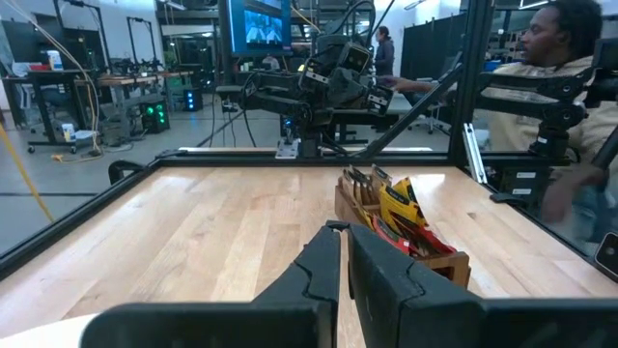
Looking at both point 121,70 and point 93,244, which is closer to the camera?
point 93,244

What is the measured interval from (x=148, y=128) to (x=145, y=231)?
4881 mm

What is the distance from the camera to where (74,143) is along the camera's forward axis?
3.776 meters

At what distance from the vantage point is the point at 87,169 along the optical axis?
3241mm

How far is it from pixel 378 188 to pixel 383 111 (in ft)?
0.873

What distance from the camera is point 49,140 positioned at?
12.678 ft

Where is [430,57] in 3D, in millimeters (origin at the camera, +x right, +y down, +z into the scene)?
(1664, -1677, 4365)

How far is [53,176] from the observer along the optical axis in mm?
3060

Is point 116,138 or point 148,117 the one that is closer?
point 116,138

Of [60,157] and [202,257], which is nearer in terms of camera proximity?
[202,257]

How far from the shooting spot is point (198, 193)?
0.607 metres

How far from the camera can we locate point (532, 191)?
0.770 meters

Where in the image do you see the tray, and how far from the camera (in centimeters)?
[454, 260], 30.7 centimeters

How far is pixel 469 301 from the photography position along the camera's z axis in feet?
0.122

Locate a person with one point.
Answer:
[550,58]

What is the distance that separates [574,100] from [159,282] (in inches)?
34.27

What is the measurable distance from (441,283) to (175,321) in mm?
51

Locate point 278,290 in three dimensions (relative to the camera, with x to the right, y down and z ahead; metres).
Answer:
(-0.006, 0.022, 0.061)

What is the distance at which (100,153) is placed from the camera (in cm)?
374.8
